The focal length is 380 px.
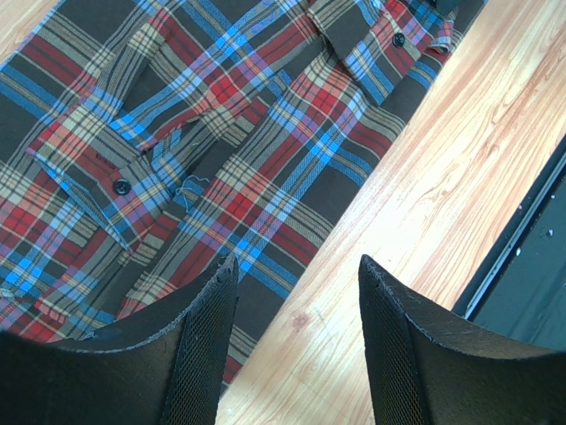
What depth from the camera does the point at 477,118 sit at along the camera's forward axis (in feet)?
1.243

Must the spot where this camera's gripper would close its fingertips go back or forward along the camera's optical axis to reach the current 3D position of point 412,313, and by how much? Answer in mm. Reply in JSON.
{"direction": "back", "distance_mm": 60}

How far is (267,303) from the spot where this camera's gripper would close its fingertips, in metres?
0.190

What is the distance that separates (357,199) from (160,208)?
0.574ft

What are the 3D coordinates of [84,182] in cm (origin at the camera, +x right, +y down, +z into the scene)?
(-15.9, -2.4, 31.2)

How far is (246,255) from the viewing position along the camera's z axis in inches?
12.96

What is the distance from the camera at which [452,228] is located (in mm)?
368

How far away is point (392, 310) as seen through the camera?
3.64 inches

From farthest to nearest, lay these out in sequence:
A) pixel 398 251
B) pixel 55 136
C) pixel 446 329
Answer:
pixel 398 251
pixel 55 136
pixel 446 329

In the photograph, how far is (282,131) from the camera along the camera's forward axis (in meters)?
0.335

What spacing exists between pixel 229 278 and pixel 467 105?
346 millimetres

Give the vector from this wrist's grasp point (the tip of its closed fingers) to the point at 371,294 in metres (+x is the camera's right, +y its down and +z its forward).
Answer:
(0.022, 0.005, -0.030)

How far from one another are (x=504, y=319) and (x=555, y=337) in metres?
0.061

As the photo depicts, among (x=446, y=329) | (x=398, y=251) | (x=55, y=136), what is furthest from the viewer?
(x=398, y=251)

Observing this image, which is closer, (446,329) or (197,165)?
(446,329)

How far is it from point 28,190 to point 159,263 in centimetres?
11.8

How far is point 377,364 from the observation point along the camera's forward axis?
11.0 centimetres

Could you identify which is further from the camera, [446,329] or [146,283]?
[146,283]

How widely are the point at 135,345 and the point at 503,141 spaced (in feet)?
1.364

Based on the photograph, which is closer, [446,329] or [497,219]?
[446,329]

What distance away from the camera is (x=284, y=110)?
334 mm

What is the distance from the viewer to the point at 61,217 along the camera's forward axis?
1.033ft

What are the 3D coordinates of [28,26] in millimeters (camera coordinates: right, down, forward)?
(-207, -151, 318)

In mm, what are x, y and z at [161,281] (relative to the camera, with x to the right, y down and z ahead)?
(-101, 58, 323)

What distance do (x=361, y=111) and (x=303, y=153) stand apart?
69 millimetres

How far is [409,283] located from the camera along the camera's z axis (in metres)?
0.359

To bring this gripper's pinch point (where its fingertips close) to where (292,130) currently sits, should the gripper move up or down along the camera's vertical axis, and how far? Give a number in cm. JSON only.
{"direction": "up", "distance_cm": 9.2}
